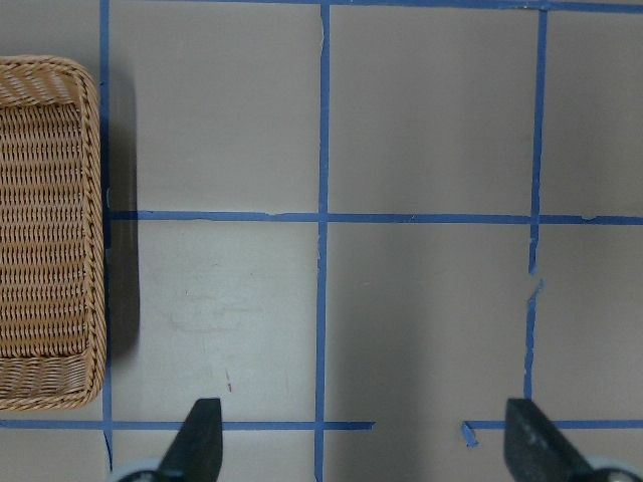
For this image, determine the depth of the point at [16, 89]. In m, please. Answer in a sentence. The camera sees the point at [16, 89] at a depth of 0.470 metres.
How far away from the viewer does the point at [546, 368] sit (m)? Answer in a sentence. Along the camera's viewing axis, the point at [546, 368] is 0.538 metres out.
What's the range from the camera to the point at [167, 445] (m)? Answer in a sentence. Seen from the camera, the point at [167, 445] lies at a depth of 0.532 metres.
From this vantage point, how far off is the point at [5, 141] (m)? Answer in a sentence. From the viewpoint of this photo, the point at [5, 141] is 0.498 metres away.
